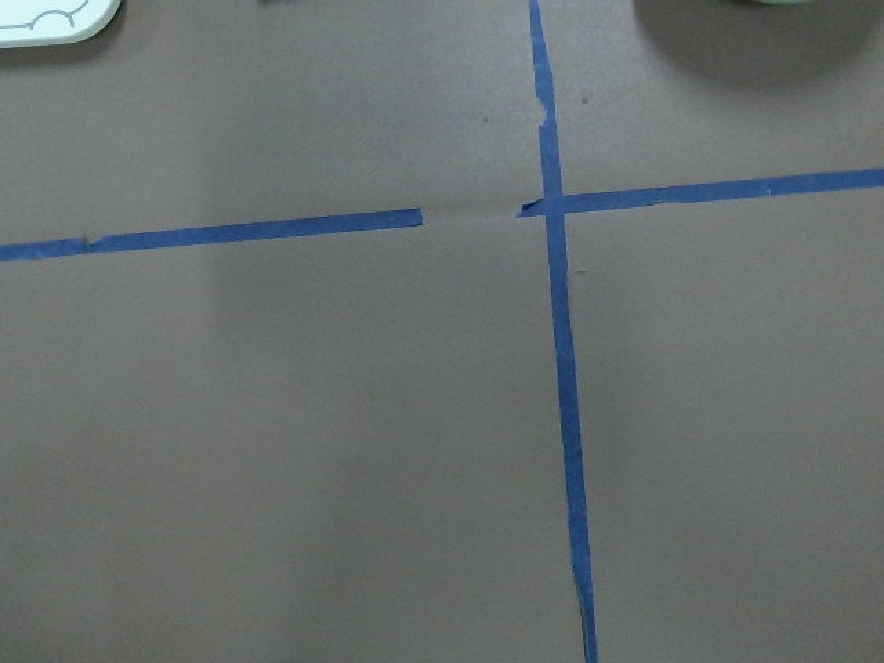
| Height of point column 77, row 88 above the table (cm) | 0.0 |
